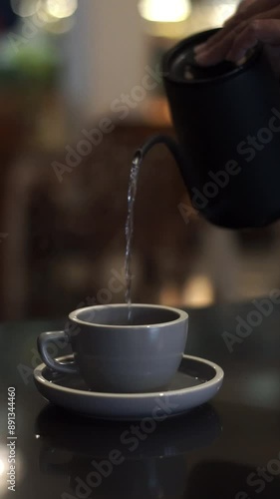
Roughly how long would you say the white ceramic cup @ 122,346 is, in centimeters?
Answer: 11.9 centimeters
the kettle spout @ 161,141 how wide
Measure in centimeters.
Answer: 3.8 centimeters
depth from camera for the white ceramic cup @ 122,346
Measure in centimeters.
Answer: 94.7 centimeters
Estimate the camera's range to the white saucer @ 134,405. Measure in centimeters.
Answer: 91.4 centimeters
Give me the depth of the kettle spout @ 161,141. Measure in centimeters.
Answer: 108.3 centimeters
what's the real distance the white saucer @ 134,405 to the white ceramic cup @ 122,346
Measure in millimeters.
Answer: 55 millimeters
